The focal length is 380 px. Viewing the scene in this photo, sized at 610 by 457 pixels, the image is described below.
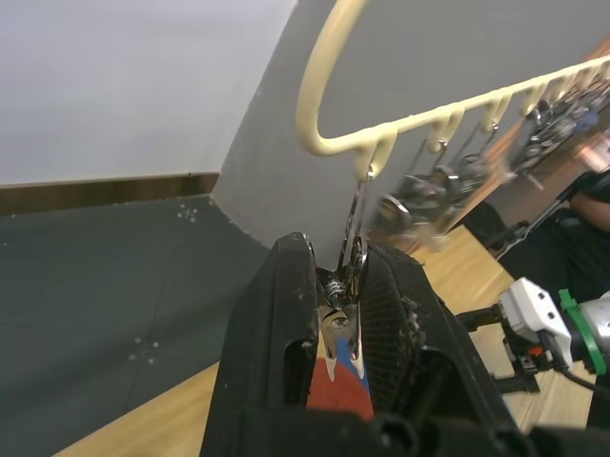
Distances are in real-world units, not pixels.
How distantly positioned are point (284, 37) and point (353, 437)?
42.12 inches

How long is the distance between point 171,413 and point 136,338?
2.444 ft

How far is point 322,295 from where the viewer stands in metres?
0.099

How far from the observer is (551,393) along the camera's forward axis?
405 mm

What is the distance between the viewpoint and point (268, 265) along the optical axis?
0.079 m

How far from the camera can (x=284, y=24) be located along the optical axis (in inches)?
39.11

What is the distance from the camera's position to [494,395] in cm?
6.0

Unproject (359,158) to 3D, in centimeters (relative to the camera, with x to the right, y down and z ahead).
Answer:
(1.4, -1.9, 9.5)

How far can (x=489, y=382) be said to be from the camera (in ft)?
0.200

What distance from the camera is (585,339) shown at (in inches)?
13.20

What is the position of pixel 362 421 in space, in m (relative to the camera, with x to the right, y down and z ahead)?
(0.008, 0.027, 0.053)

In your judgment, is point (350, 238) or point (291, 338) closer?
point (291, 338)

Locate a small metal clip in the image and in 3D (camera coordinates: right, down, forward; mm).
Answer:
(345, 314), at (11, 22, 101)

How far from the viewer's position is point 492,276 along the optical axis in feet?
1.815

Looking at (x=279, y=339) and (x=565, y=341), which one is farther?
(x=565, y=341)

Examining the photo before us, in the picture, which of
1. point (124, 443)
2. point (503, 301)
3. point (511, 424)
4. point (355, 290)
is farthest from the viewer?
point (503, 301)

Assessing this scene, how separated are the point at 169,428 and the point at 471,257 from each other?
18.78 inches

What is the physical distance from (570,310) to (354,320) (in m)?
0.353
